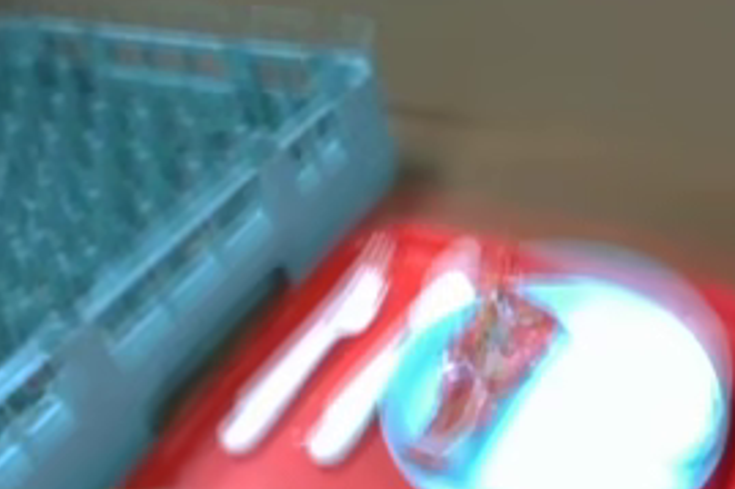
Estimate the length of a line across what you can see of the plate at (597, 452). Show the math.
True span ≈ 18.4 cm
Edge pixels: (381, 412), (725, 412)
Span in pixels = 725 − 381 = 344 px
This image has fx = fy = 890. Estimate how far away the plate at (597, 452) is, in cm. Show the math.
Depth = focal length × true span ÷ span in pixels = 890 × 18.4 ÷ 344 = 47.6 cm
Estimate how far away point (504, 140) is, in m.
0.759
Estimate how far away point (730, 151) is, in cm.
66.9
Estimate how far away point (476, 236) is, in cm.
63.3
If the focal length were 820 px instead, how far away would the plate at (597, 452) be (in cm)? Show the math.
Depth = focal length × true span ÷ span in pixels = 820 × 18.4 ÷ 344 = 43.9 cm
